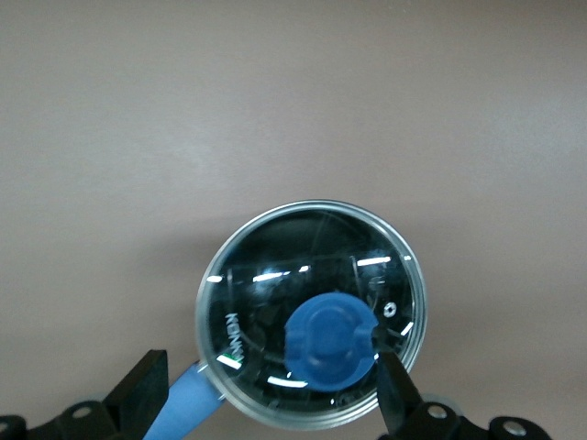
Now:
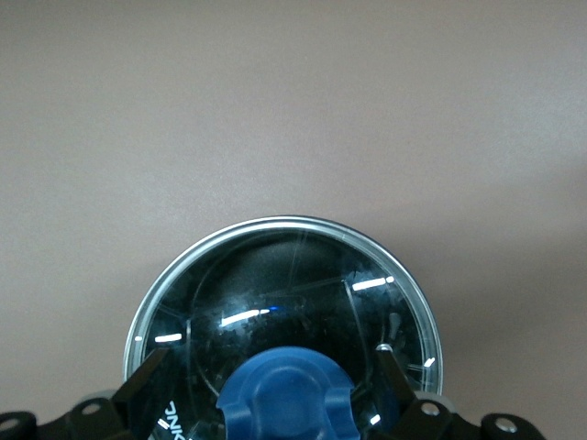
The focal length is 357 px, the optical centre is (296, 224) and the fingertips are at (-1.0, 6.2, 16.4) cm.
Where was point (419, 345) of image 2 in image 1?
[411, 310]
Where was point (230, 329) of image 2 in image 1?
[269, 282]
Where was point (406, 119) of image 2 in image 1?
[421, 132]
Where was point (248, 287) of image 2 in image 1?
[281, 251]
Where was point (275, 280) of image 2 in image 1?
[301, 248]
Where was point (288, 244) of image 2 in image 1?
[314, 220]
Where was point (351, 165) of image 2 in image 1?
[373, 164]
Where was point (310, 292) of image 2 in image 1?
[325, 262]
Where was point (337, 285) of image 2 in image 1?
[346, 259]
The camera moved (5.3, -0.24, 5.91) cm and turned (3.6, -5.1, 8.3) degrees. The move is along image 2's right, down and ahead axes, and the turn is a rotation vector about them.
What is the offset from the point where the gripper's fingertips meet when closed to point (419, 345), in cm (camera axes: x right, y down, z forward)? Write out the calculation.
Same point in image 1: (411, 310)
Lens distortion: small
With the camera's turn undone = (411, 310) rotated by (-3.6, 5.1, -8.3) degrees = (463, 317)
Parallax in x = 463 − 419 = 44 px
Pixels from centre = 463 − 296 = 167 px
Depth = (focal length × move right − pixels from centre × move ahead) / parallax = (357 × 5.3 − 167 × 5.91) / 44 = (1892.1 − 986.97) / 44 = 905.13 / 44 = 20.6 cm
Right of the camera = (x − centre x) × depth / focal length = (419 − 296) × 20.6 / 357 = 7.1 cm
Down from the camera = (y − centre y) × depth / focal length = (345 − 224) × 20.6 / 357 = 7.0 cm
From the fingertips = (right, down, depth) − fingertips = (7.1, 7.0, 20.6) − (-1.0, 6.2, 16.4) = (8.1, 0.8, 4.2) cm
If I closed now, would that point be between the fingertips? no
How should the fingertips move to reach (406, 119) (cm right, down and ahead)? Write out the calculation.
Same point in image 1: (421, 132)
Lens distortion: small
With the camera's turn undone = (421, 132) rotated by (-3.6, 5.1, -8.3) degrees = (442, 133)
Parallax in x = 442 − 406 = 36 px
Pixels from centre = 442 − 296 = 146 px
Depth = (focal length × move right − pixels from centre × move ahead) / parallax = (357 × 5.3 − 146 × 5.91) / 36 = (1892.1 − 862.86) / 36 = 1029.24 / 36 = 28.6 cm
Right of the camera = (x − centre x) × depth / focal length = (406 − 296) × 28.6 / 357 = 8.8 cm
Down from the camera = (y − centre y) × depth / focal length = (119 − 224) × 28.6 / 357 = -8.4 cm
From the fingertips = (right, down, depth) − fingertips = (8.8, -8.4, 28.6) − (-1.0, 6.2, 16.4) = (9.8, -14.6, 12.2) cm
If I closed now, would that point be between the fingertips? no
